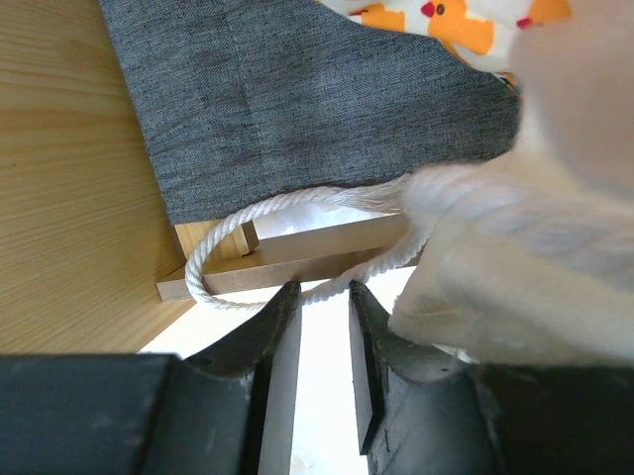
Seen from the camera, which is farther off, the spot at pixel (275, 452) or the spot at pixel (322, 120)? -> spot at pixel (322, 120)
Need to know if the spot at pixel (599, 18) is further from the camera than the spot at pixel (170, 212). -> nope
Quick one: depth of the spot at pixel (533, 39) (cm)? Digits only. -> 7.7
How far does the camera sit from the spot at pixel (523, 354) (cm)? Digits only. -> 6.9
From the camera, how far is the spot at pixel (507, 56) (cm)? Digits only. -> 8.1
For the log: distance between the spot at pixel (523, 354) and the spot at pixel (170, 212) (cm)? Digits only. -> 14.8
